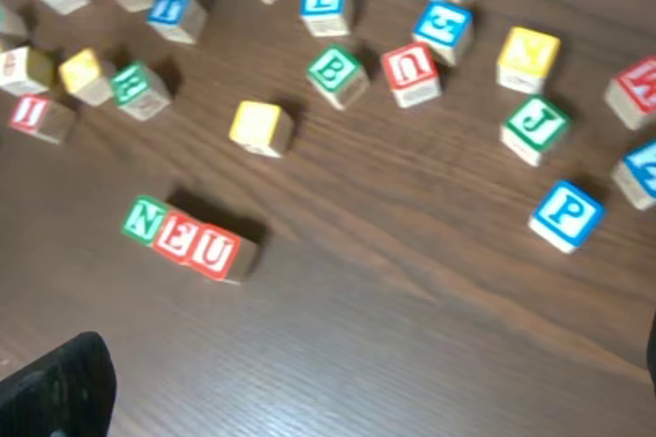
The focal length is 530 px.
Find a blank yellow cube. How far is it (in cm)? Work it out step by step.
Pixel: (86, 72)
Opposite edges: (72, 95), (104, 62)
Size in pixels = sqrt((104 - 72)**2 + (95 - 62)**2) = 46 px
True size ~ 3.6 cm
Depth = focal length * true size / size in pixels = 530 * 3.6 / 46 = 41.5 cm
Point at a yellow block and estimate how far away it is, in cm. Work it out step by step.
Pixel: (530, 47)
Opposite edges: (505, 45), (555, 59)
Size in pixels = sqrt((555 - 505)**2 + (59 - 45)**2) = 52 px
True size ~ 3.3 cm
Depth = focal length * true size / size in pixels = 530 * 3.3 / 52 = 33.6 cm
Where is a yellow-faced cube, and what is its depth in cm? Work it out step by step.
Pixel: (263, 125)
Opposite edges: (234, 121), (290, 135)
Size in pixels = sqrt((290 - 234)**2 + (135 - 121)**2) = 58 px
True size ~ 4.0 cm
Depth = focal length * true size / size in pixels = 530 * 4.0 / 58 = 36.6 cm
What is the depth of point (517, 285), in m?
0.33
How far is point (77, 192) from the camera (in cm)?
42.9
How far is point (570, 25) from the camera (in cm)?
37.3
